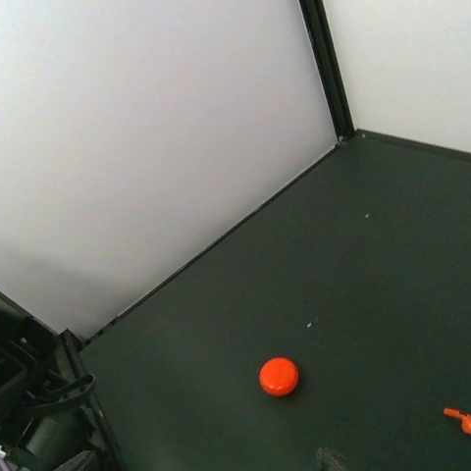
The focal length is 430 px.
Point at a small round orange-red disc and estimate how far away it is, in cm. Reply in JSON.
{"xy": [279, 372], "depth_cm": 53.4}
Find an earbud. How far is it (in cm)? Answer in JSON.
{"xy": [470, 424], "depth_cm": 41.1}
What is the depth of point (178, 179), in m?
0.80
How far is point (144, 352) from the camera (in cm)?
68.5
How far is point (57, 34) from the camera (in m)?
0.61
